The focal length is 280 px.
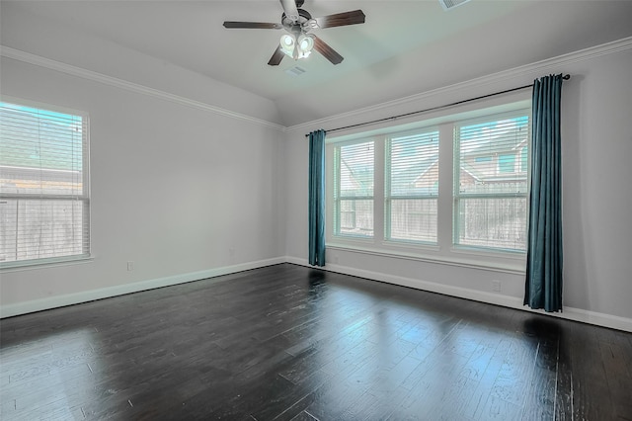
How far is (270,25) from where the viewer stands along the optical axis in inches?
102

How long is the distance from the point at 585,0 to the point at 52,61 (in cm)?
554

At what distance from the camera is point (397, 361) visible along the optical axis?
7.34ft

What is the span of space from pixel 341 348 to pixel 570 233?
2802 millimetres

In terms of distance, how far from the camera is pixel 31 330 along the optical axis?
9.00 ft

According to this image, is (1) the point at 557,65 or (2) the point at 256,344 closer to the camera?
(2) the point at 256,344

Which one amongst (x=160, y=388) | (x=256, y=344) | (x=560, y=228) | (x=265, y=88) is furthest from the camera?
(x=265, y=88)

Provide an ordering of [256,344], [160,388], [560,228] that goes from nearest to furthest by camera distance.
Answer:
[160,388] < [256,344] < [560,228]

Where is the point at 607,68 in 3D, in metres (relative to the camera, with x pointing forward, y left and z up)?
(2.91, -3.02, 1.47)

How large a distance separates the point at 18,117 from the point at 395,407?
4.59 m

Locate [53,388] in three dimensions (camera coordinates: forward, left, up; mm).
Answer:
(1880, 1756, -1194)

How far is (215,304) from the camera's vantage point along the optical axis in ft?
11.5

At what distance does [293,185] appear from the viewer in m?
5.96

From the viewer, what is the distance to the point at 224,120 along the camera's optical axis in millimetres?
4969

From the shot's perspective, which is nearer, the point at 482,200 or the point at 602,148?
the point at 602,148

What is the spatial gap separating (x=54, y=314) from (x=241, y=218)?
2.82 metres

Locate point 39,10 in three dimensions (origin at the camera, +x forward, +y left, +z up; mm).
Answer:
(2838, 2791, 2022)

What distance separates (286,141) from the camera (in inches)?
239

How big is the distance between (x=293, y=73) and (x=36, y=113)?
3185 millimetres

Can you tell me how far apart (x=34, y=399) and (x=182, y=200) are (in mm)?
3025

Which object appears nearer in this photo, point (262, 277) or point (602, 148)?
point (602, 148)

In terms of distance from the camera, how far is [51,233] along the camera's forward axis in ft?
10.9

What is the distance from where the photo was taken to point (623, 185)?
9.23 feet
